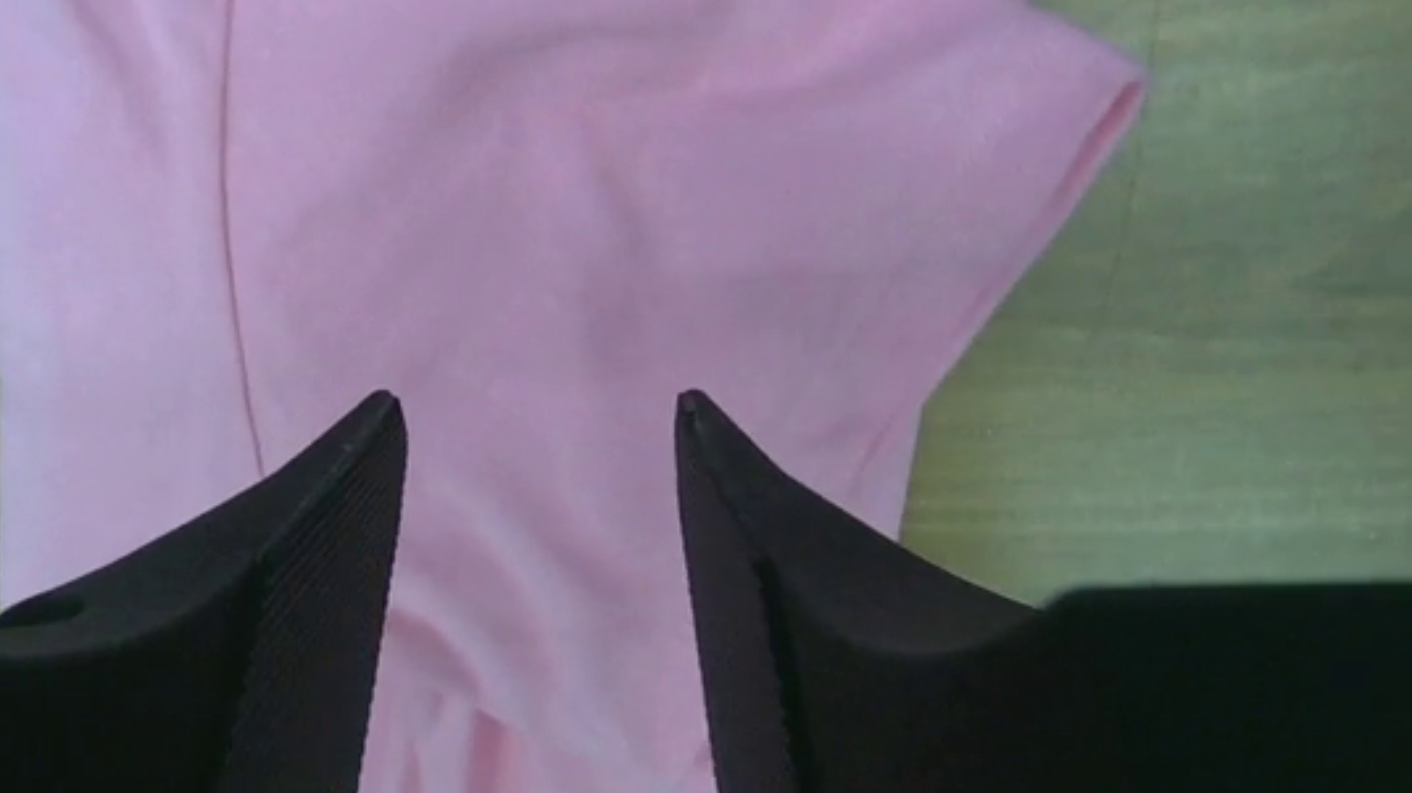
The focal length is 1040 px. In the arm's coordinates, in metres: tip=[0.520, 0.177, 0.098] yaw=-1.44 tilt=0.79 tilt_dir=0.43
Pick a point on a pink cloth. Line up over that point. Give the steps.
Pink cloth: at (549, 67)
Where the gripper would land: (653, 321)
Error right in the picture ≈ -0.022 m
Error up in the picture ≈ 0.054 m
Picture right, in the arm's axes = (cos(yaw), sin(yaw)) = (cos(-1.44), sin(-1.44)) = (0.130, -0.991)
Picture up, in the arm's axes = (-sin(yaw), cos(yaw)) = (0.991, 0.130)
Move = error right × picture right + error up × picture up = -0.022 × (0.130, -0.991) + 0.054 × (0.991, 0.130) = (0.051, 0.029) m
Goal = tip + move = (0.520, 0.177) + (0.051, 0.029) = (0.571, 0.206) m
Distance to move = √(0.051² + 0.029²) = 0.059 m
Lined up to begin with (within 0.02 m)? 0.059 ≥ 0.02, so no
